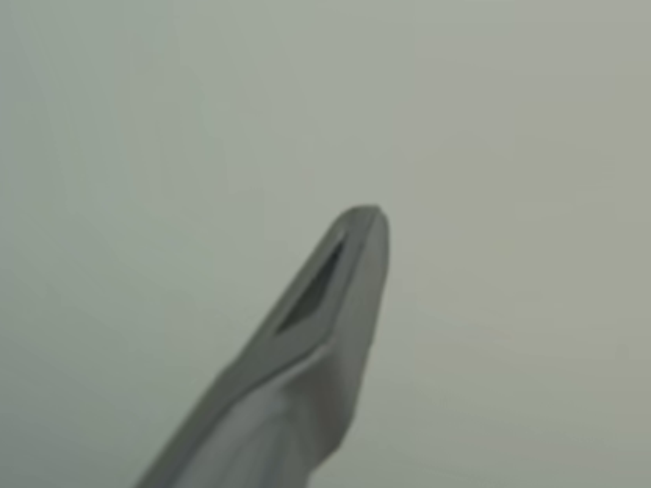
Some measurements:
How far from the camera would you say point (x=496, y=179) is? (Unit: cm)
53.6 centimetres.

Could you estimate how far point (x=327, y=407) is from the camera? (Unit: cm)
9.0 centimetres.

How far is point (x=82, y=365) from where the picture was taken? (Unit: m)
0.732 metres.

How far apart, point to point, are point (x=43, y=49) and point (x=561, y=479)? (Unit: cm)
52.4 centimetres.

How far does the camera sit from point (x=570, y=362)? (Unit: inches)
21.8 inches.

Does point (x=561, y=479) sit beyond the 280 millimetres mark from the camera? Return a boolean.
True

